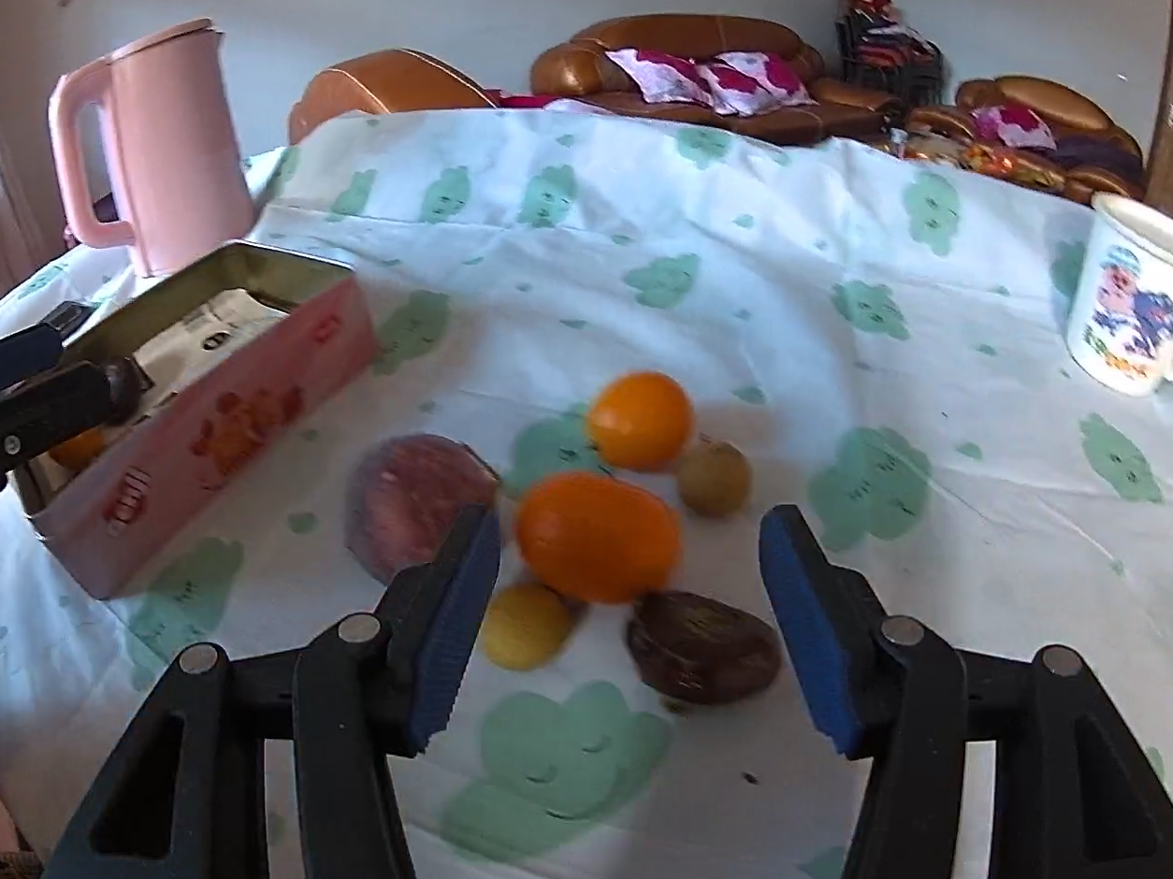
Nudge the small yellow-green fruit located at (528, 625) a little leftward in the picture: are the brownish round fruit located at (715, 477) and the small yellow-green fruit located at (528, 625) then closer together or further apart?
Further apart.
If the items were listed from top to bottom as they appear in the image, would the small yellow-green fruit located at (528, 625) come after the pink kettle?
Yes.
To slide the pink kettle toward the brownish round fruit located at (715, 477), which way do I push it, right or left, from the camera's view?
Right.
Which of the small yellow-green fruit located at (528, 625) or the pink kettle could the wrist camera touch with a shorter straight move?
The small yellow-green fruit.
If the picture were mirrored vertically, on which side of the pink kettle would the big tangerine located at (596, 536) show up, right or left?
Right.
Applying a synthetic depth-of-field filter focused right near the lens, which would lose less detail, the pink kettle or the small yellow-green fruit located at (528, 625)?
The small yellow-green fruit.
